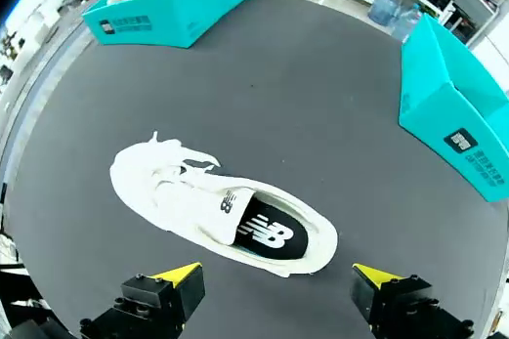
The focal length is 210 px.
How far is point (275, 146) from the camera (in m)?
0.281
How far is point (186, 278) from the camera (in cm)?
9.4
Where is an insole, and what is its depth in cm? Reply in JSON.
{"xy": [272, 234], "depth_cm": 22.2}
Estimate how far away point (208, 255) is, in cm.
24.7
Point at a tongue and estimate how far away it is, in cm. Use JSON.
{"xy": [222, 208], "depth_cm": 16.7}
